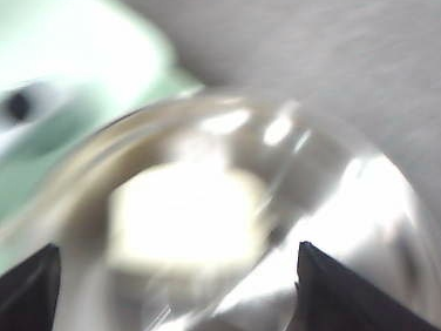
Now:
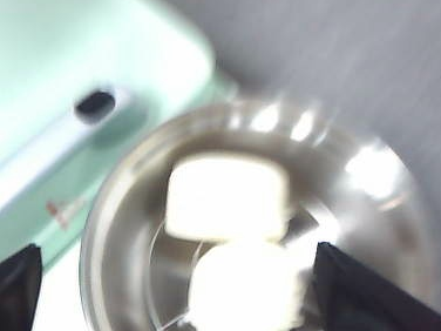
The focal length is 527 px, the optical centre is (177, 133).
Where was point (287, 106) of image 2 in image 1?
[259, 105]
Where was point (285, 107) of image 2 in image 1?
[256, 107]
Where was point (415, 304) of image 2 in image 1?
on the gripper
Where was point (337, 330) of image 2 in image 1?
on the gripper
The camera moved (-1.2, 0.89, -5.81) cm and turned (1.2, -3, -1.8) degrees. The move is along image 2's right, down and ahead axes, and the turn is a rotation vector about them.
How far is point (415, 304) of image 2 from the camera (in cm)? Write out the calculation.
In image 1: it moves with the camera, so can't triangulate
Estimated depth ≈ 9.1 cm
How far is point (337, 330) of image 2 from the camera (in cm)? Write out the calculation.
In image 1: it moves with the camera, so can't triangulate
Estimated depth ≈ 10.6 cm
